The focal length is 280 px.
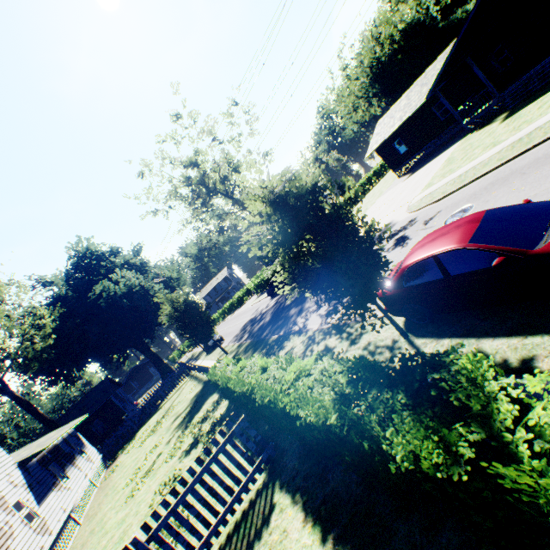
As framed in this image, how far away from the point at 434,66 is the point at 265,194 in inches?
1285

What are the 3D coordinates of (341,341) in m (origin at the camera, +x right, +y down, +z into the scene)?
(2.24, 2.24, 9.25)

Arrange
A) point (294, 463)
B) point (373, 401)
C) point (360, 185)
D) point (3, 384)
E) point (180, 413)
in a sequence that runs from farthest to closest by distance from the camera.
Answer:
point (360, 185), point (3, 384), point (180, 413), point (294, 463), point (373, 401)

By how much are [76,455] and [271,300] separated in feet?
67.5

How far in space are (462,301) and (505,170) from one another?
8727 millimetres

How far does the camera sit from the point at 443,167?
63.8 feet

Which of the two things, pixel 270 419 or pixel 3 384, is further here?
pixel 3 384

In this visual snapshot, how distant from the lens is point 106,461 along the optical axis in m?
24.1

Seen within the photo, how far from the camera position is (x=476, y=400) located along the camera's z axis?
7.57 feet

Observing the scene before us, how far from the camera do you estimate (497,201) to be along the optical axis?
362 inches

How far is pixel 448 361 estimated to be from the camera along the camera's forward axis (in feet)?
9.57

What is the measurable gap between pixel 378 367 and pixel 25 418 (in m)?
95.3

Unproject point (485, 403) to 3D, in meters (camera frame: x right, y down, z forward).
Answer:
(1.74, 1.06, 2.27)

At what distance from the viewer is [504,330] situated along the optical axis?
4848 mm

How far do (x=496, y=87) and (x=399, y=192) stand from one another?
10.7 meters

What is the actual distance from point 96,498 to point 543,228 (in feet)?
84.3

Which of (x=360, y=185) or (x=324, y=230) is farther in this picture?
(x=360, y=185)

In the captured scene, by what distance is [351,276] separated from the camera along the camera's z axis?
18.4 feet

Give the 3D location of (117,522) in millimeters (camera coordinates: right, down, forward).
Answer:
(-6644, 10445, 11586)

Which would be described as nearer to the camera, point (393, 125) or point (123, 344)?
point (393, 125)

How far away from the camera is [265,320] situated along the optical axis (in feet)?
78.0

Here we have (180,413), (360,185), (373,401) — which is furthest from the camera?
(360,185)

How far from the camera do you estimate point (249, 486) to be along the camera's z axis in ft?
22.5
